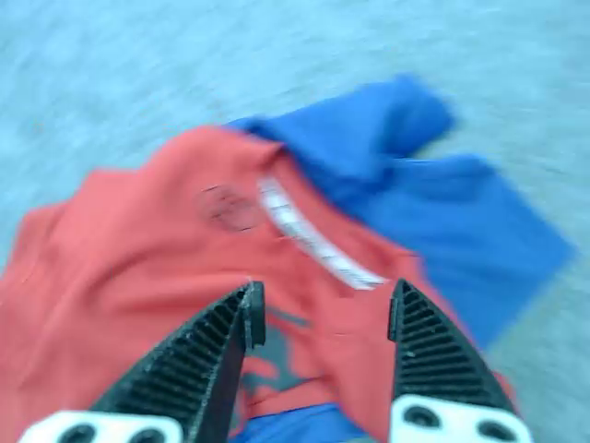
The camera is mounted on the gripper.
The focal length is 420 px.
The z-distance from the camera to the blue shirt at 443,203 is 25.1 cm.
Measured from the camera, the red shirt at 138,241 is 22.8 cm away.
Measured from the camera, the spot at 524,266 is 24.9 cm away.
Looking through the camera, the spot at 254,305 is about 11.9 cm away.
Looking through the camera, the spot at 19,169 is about 25.4 cm away.
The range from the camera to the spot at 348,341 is 22.1 cm.
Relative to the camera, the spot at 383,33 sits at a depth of 26.6 cm.
